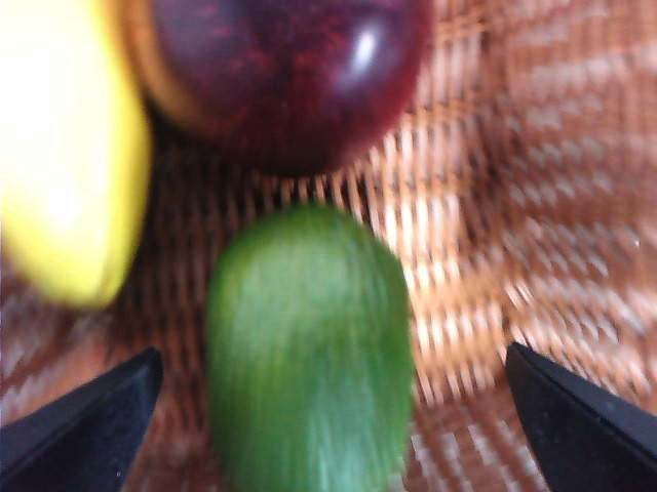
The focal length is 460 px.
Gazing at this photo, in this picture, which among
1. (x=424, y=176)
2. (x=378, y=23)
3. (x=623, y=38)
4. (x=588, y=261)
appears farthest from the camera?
(x=424, y=176)

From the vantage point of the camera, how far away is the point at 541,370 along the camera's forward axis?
104 millimetres

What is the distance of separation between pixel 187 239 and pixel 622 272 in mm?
122

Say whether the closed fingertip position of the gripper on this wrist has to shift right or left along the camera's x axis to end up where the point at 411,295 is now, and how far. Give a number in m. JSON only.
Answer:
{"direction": "right", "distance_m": 0.024}

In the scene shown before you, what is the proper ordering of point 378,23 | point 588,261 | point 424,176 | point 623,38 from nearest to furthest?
point 378,23 → point 623,38 → point 588,261 → point 424,176

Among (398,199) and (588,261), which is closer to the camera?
(588,261)

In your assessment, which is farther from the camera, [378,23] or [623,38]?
[623,38]

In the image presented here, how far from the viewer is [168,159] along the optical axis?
0.139 metres

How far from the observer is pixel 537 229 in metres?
0.139

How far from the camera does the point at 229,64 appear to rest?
0.282 feet

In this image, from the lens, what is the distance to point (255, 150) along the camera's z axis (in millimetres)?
104

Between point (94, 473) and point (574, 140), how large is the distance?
0.136 metres

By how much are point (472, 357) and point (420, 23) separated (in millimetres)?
110

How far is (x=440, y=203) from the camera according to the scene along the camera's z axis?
15.1 cm

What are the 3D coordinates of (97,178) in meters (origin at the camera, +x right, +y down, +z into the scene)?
(-0.054, -0.015, 0.106)

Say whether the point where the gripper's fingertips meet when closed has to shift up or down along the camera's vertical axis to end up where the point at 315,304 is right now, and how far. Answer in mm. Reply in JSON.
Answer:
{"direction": "up", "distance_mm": 17}

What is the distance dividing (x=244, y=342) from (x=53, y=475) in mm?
40

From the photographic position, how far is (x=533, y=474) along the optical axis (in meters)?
0.134

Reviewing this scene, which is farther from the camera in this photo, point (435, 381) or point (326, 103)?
point (435, 381)

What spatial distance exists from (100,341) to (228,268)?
0.215 feet

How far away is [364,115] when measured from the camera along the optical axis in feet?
0.322

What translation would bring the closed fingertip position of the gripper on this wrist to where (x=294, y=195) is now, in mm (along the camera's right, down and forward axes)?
(-14, -46, 22)

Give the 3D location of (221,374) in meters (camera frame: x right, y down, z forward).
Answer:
(-0.026, 0.029, 0.104)

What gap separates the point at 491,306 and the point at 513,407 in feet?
0.112

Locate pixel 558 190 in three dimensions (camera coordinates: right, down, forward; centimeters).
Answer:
(6.2, -1.6, 13.0)

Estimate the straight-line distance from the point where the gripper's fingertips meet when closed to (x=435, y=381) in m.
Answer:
0.053

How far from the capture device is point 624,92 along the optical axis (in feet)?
0.360
